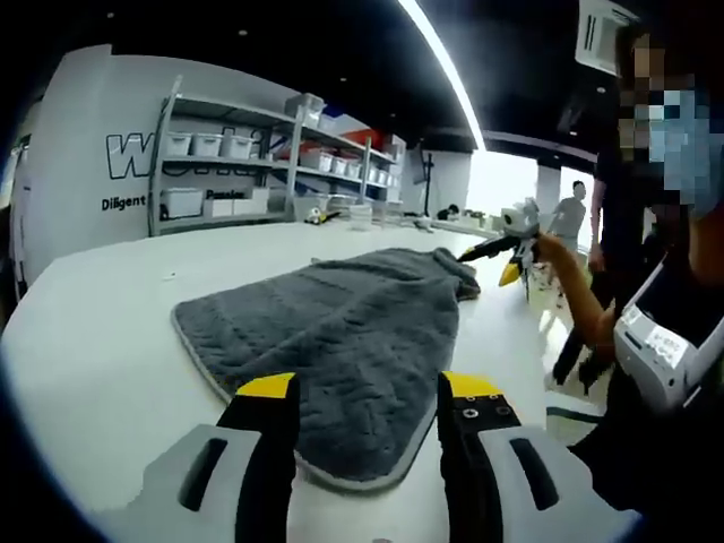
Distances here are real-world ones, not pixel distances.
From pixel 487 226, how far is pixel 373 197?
8.258ft

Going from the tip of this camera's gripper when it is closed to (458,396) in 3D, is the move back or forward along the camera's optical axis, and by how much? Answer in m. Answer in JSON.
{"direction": "back", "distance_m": 0.039}

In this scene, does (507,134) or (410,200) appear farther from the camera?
(410,200)

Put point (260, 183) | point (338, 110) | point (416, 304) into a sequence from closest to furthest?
point (416, 304)
point (260, 183)
point (338, 110)

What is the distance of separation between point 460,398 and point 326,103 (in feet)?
14.480

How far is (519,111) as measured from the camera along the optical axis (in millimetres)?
2981

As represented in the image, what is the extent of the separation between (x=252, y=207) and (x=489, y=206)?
206.06 inches

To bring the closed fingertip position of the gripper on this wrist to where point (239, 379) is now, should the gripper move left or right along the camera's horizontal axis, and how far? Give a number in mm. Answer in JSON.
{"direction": "left", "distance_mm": 103}

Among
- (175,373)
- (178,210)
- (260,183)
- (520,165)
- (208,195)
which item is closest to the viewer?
(175,373)

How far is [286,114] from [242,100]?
2.142ft

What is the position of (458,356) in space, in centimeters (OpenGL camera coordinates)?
(10.2, -9.5, -24.0)

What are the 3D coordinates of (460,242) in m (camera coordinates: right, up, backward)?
(0.528, 0.159, -1.273)

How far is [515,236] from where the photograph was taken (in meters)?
0.426

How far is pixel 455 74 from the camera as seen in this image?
193.1 centimetres

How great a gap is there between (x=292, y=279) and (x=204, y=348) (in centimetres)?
23.2

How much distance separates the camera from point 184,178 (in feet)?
6.199

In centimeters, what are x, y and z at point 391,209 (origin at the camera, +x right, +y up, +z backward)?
(15.1, 37.0, -141.9)

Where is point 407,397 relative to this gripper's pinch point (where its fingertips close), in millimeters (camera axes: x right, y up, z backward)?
(36, -52, -50)

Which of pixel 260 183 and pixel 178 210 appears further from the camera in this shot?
pixel 260 183

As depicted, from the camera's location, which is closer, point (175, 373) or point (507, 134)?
point (175, 373)

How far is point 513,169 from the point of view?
477.1 centimetres

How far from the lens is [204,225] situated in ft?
7.199

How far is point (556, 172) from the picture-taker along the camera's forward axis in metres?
4.180

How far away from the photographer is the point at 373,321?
29.1 centimetres

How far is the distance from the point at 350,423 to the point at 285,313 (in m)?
0.178

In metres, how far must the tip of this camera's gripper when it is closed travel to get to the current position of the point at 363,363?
0.095

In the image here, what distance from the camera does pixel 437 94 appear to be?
120.50 inches
